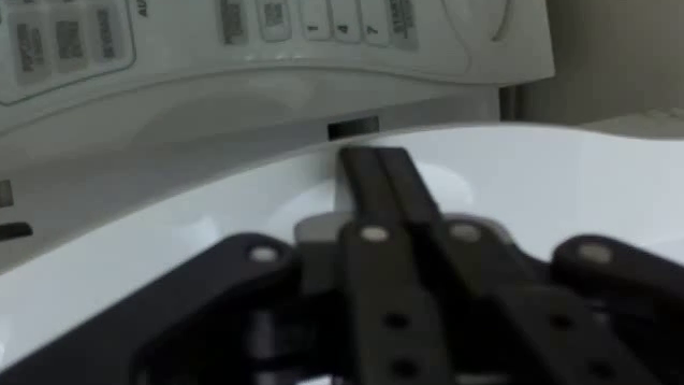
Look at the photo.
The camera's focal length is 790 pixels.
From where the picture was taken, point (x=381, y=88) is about twenty-eight centimetres away.
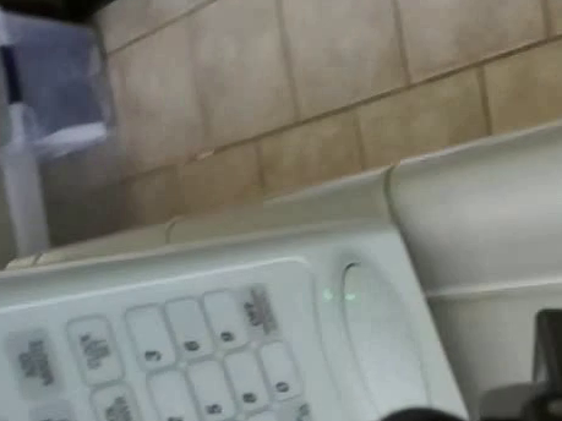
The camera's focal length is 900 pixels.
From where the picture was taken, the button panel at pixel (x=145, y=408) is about twenty-four centimetres away.
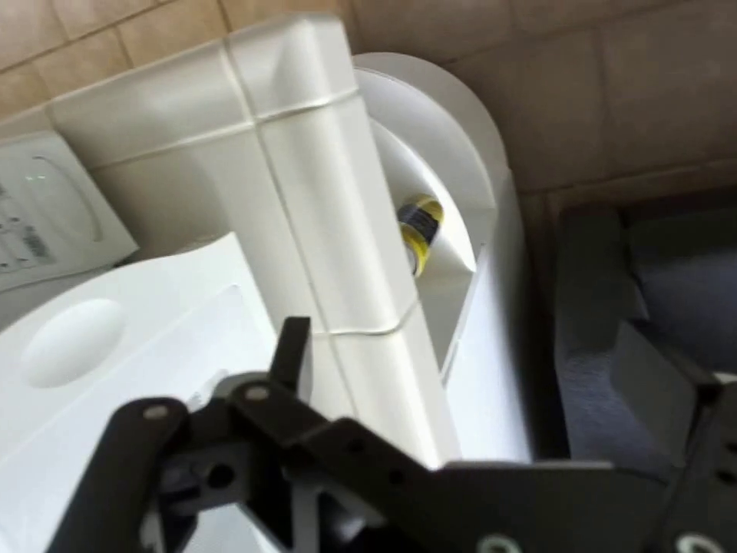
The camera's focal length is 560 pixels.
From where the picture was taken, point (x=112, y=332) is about twenty-seven centimetres away.
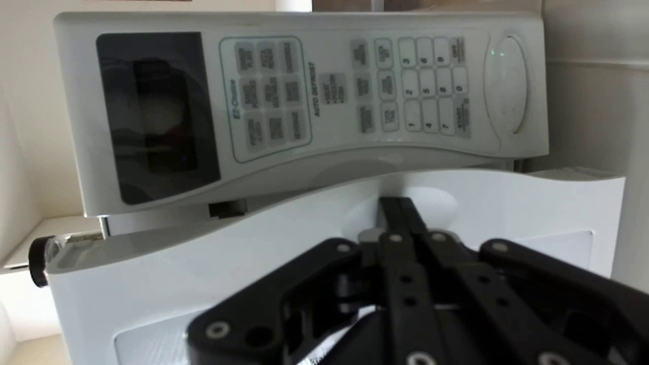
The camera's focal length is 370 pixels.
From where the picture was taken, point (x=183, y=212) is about twenty-two centimetres away.
